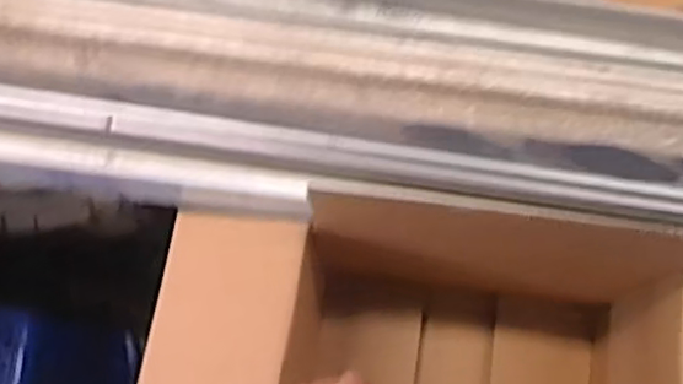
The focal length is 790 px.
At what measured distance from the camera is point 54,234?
1.33m

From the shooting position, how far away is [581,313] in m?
0.90

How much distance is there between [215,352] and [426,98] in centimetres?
28.5

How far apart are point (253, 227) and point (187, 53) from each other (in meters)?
0.16

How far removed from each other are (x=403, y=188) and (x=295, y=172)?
0.09 m

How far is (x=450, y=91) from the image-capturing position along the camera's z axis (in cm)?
66.8

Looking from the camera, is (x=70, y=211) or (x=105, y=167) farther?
(x=70, y=211)

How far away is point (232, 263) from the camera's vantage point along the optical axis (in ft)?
2.31

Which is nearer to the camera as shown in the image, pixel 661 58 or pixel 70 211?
pixel 661 58

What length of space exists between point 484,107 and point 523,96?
0.04 metres

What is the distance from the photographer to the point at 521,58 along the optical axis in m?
0.68

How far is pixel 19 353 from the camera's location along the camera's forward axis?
3.648ft

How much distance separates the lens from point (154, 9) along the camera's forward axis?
27.12 inches

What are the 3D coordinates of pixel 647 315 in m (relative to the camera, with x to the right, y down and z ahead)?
(0.286, 0.115, 0.726)

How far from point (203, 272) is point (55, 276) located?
2.704 ft

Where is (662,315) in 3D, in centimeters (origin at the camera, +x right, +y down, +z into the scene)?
(28.8, 11.1, 69.8)

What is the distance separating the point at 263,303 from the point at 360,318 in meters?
0.24

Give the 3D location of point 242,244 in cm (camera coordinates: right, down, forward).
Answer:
(-8.7, 4.6, 70.4)

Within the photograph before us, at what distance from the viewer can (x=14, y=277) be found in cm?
140.0

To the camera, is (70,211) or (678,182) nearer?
(678,182)

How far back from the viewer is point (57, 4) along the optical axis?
69.3cm
